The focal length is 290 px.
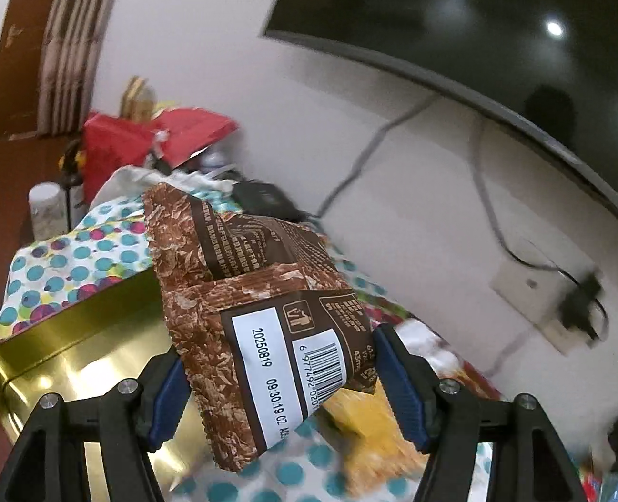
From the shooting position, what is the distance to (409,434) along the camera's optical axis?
0.07 metres

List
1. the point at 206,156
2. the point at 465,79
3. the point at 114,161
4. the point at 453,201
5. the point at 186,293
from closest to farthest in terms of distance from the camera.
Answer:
the point at 186,293 → the point at 465,79 → the point at 453,201 → the point at 114,161 → the point at 206,156

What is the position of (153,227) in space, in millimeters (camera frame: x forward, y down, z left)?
(85, -8, 50)

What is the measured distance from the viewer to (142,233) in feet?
1.17

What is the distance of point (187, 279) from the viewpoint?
86 mm

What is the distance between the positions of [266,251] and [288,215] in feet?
1.37

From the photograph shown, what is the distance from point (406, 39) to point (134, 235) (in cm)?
43.0

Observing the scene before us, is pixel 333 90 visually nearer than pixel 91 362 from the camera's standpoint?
No

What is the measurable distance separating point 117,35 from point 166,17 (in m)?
0.93

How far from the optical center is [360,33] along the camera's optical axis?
0.991 ft

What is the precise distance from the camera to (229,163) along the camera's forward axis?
0.66 metres

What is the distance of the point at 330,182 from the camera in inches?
19.89

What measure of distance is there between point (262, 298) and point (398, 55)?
1.109 feet

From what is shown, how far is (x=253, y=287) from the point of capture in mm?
88

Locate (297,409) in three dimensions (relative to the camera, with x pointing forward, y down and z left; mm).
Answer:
(90, 54, 3)

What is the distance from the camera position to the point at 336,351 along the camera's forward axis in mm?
97

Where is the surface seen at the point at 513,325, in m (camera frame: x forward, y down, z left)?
(0.344, 0.107, -0.302)

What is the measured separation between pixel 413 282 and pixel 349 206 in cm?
16.3

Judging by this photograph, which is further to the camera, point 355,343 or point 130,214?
point 130,214

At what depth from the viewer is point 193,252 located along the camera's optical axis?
0.281 ft

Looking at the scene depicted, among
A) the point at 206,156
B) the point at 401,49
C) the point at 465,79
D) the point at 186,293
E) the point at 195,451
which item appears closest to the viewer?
the point at 186,293

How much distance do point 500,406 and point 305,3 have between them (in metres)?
0.51
